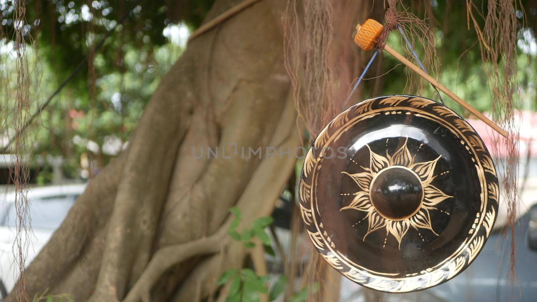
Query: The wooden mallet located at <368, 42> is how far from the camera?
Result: about 102.5 centimeters
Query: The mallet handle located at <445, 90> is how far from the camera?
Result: about 99.8 centimeters
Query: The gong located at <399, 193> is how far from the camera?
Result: about 99.7 centimeters
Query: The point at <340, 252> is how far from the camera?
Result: about 102.7 centimeters
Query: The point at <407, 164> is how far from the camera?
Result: about 101.0 centimeters
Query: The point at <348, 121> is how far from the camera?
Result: about 102.5 centimeters
